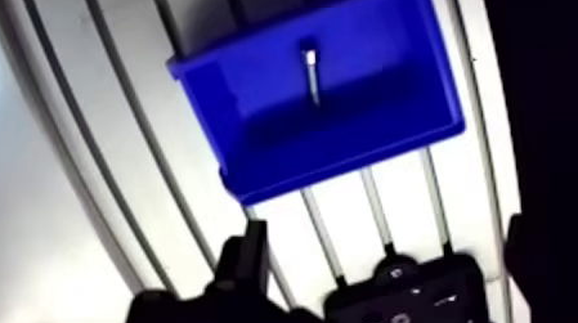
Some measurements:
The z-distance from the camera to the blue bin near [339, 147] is 0.325 m.
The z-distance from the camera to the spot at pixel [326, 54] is 0.346 m.
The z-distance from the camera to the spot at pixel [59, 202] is 0.386 m.
